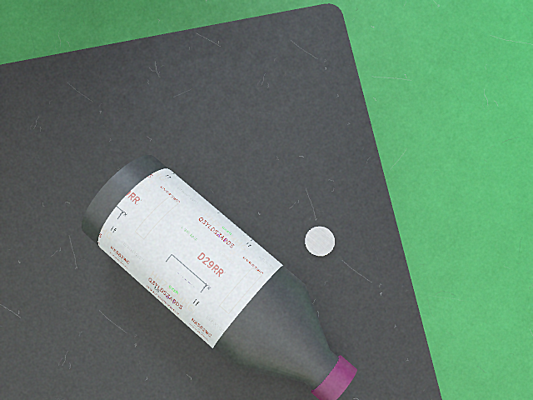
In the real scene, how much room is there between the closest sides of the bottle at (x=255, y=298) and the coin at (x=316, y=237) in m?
0.03 m
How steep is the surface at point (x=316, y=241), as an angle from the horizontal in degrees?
0°
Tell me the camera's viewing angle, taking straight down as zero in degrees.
13°
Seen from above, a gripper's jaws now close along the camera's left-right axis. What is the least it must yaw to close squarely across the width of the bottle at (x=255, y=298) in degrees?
48°
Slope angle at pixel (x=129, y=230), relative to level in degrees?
22°
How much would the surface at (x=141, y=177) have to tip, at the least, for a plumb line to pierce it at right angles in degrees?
28°
